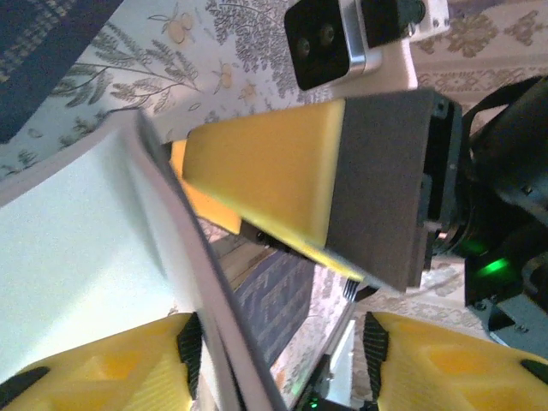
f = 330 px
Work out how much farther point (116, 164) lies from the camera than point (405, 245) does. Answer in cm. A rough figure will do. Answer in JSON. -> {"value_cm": 4}
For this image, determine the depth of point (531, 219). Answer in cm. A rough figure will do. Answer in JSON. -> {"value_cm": 19}
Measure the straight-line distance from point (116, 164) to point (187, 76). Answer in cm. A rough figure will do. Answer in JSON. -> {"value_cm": 8}
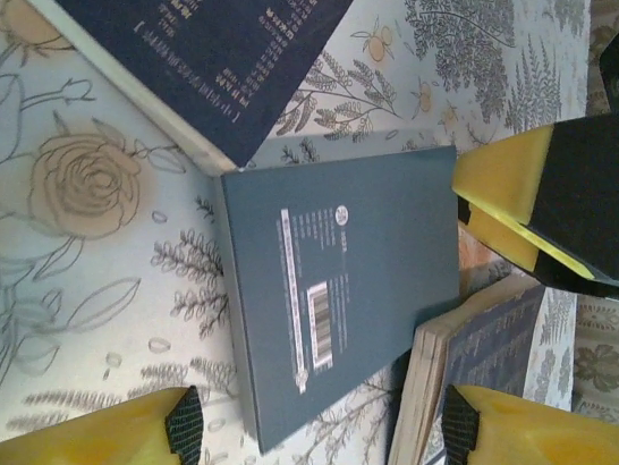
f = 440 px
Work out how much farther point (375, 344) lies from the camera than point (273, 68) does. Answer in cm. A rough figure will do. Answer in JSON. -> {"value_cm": 5}
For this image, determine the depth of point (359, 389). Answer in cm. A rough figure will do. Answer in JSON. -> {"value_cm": 20}
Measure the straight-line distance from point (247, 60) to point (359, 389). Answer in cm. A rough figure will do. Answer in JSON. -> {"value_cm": 15}
